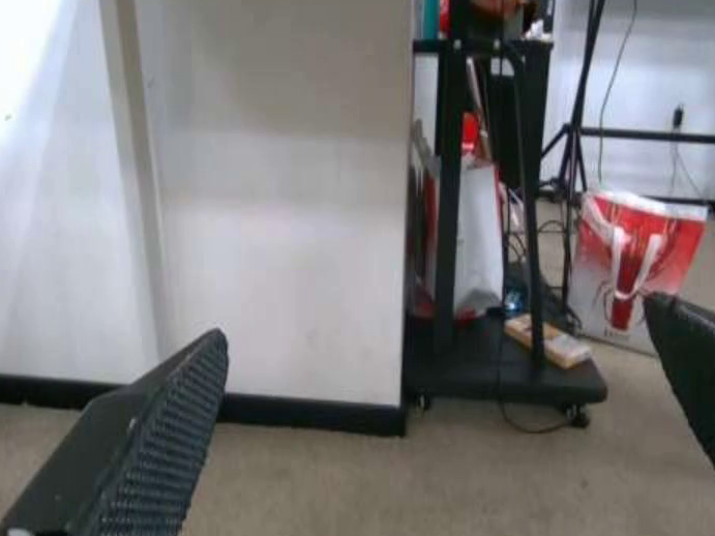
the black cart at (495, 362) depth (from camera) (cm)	104.1
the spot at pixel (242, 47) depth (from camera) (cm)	83.7
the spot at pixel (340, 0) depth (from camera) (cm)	80.5
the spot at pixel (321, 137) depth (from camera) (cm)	85.8
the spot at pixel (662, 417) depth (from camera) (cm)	102.4
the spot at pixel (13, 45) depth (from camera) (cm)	88.2
